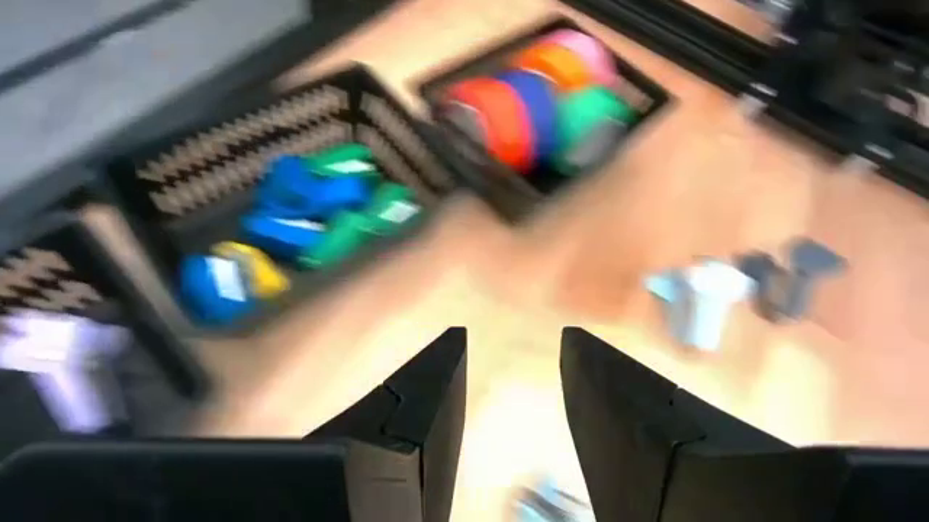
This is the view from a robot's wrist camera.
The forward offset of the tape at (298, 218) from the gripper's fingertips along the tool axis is 15.9 cm.
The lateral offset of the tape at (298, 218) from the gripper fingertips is 10.6 cm left.
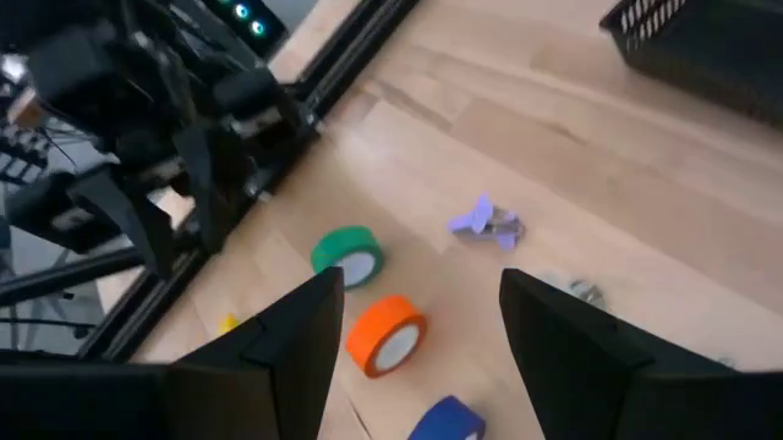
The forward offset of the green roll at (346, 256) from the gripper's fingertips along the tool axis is 19.9 cm.
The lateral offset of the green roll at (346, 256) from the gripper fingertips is 4.6 cm left.
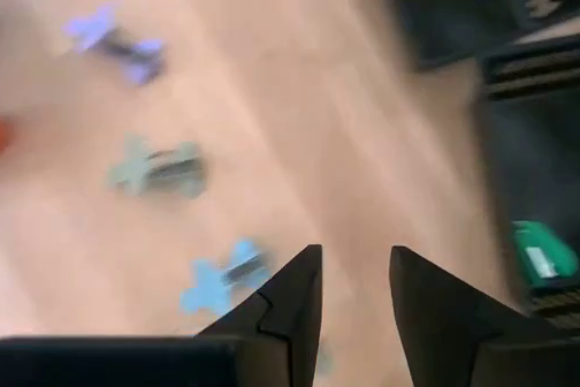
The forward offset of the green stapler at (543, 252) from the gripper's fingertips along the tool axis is 10.7 cm.
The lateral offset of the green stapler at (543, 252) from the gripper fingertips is 12.4 cm right.
